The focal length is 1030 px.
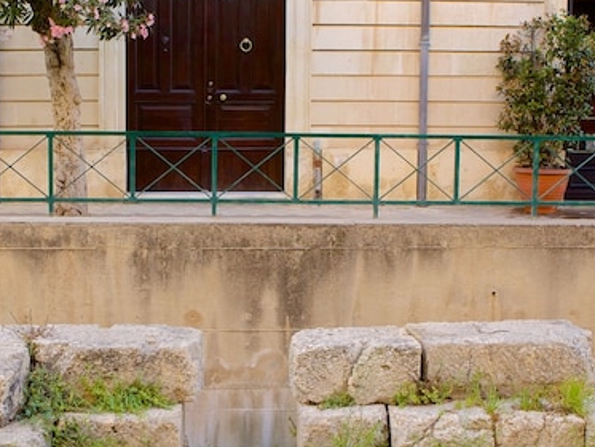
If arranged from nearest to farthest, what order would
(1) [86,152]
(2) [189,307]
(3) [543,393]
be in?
(3) [543,393] → (2) [189,307] → (1) [86,152]

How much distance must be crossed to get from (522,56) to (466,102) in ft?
2.37

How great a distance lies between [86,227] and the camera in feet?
24.2

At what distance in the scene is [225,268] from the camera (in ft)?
24.5

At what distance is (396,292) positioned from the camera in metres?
7.61

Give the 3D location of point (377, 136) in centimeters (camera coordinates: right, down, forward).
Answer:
(59, -65, 771)

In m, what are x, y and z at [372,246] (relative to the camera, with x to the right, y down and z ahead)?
(0.54, 0.17, 7.52)

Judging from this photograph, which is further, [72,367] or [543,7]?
[543,7]

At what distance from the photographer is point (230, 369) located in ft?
24.9

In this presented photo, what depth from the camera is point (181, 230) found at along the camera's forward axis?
7415mm

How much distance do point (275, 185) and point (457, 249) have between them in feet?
11.5

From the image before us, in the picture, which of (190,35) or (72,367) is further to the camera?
(190,35)

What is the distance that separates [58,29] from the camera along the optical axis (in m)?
7.95

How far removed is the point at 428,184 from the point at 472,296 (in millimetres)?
3068

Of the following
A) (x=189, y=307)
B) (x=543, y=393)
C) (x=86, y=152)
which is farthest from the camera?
(x=86, y=152)

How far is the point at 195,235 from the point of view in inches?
292

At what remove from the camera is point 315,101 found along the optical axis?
10663 mm

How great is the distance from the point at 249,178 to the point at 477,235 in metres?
4.09

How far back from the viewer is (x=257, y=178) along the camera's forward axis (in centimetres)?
1117

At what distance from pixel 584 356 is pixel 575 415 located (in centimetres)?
32

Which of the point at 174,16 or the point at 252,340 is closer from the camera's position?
the point at 252,340

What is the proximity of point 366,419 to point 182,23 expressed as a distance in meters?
6.73

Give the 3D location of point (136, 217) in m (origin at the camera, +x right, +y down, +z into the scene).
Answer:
(-1.25, -0.04, 7.92)
